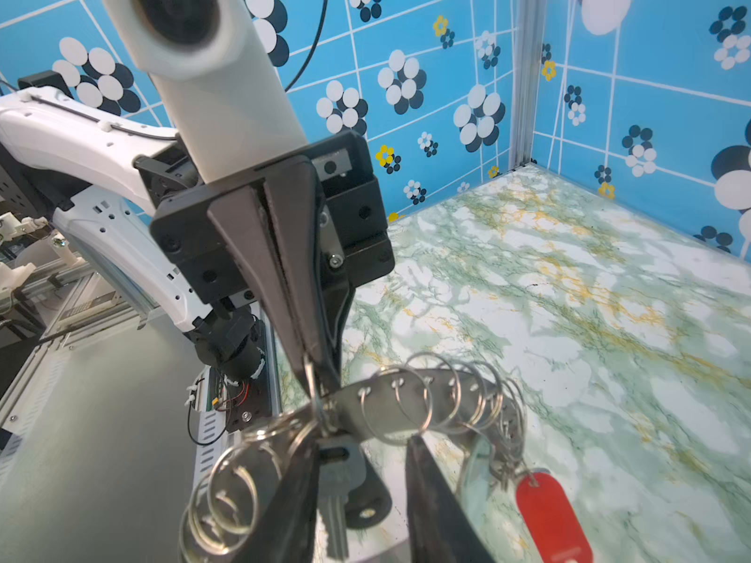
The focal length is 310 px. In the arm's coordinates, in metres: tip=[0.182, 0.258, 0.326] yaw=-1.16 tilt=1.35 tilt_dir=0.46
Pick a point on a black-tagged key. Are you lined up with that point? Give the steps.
Black-tagged key: pixel (335, 487)
Where the gripper would land if it went straight down: (356, 452)
Offset right in the image ≈ -0.008 m
Offset up in the image ≈ -0.006 m
Image right, in the arm's axes = (cos(yaw), sin(yaw)) = (cos(-1.16), sin(-1.16)) = (0.399, -0.917)
Image up, in the arm's axes = (-sin(yaw), cos(yaw)) = (0.917, 0.399)
Move = offset right · image right + offset up · image up = -0.008 · (0.399, -0.917) + (-0.006) · (0.917, 0.399) = (-0.009, 0.005) m
Goal = tip + move = (0.182, 0.258) + (-0.009, 0.005) = (0.173, 0.263) m
Length of the move = √((-0.009)² + 0.005²) = 0.010 m
Lined up (within 0.02 m)? 0.010 < 0.02, so yes
